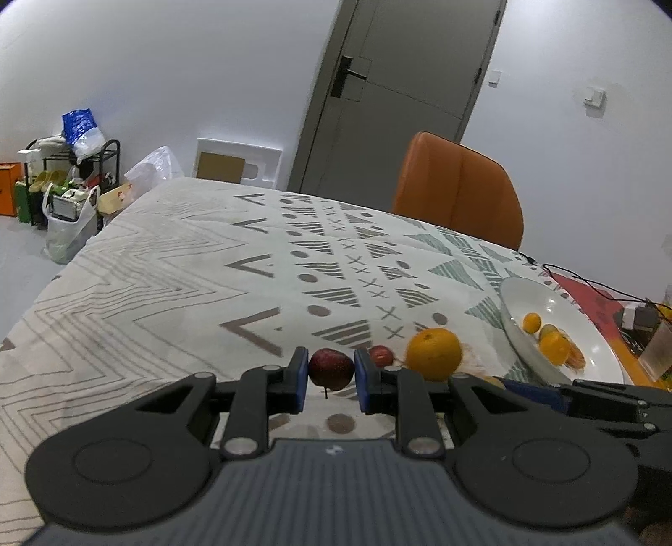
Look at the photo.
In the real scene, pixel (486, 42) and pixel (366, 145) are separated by 1.02 m, point to point.
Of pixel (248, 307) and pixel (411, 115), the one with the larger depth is pixel (411, 115).
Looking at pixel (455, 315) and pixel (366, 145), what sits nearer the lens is pixel (455, 315).
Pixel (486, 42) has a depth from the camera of 1.25 m.
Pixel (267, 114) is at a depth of 1.39 m.
